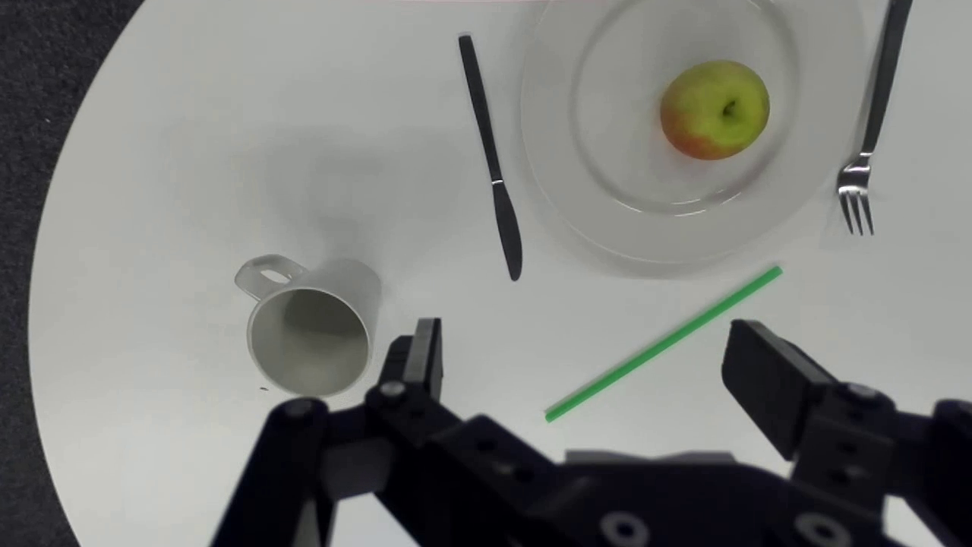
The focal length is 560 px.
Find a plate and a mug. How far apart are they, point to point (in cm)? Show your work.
Plate: pixel (668, 239), depth ≈ 44.9 cm
Mug: pixel (318, 333), depth ≈ 45.8 cm
Difference in the image plane ≈ 29.5 cm
Depth difference = 45.8 − 44.9 = 0.9 cm
Straight-line distance = √(difference in the image plane² + depth difference²) = √(29.5² + 0.9²) = 29.5 cm
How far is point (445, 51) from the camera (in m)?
0.42
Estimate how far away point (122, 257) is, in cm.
46.6
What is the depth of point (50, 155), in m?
1.19
